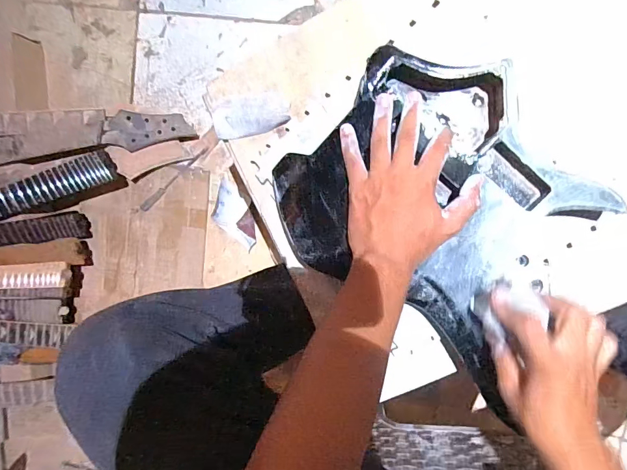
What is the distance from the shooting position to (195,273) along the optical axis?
936mm

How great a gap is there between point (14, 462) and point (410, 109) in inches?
51.65

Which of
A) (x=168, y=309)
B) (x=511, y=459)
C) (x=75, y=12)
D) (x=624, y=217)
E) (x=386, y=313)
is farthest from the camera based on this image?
(x=75, y=12)

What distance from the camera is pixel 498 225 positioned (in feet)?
1.28

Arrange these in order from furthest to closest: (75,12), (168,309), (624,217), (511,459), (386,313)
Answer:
1. (75,12)
2. (624,217)
3. (511,459)
4. (168,309)
5. (386,313)

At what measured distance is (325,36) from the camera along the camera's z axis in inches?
17.63

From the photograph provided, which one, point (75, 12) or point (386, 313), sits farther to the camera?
point (75, 12)

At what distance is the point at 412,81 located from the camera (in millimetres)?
421

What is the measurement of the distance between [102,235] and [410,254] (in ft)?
2.72

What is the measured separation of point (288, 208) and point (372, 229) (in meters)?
0.10

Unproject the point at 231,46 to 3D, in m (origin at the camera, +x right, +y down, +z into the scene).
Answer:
(-0.177, -0.410, 0.856)

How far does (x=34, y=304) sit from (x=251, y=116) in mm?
755

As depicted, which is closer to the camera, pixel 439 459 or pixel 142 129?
pixel 439 459

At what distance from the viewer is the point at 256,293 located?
1.503ft

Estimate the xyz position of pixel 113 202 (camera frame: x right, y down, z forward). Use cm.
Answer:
(-46.6, -7.6, 92.9)

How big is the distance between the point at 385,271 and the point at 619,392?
823mm

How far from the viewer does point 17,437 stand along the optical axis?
1059 mm

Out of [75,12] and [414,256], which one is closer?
[414,256]

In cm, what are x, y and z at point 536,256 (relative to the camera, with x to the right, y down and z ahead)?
(23.7, 2.3, 40.7)

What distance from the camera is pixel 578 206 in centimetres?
37.4

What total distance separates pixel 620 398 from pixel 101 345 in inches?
39.90

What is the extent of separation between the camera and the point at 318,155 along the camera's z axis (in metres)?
0.41

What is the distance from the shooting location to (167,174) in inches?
35.43
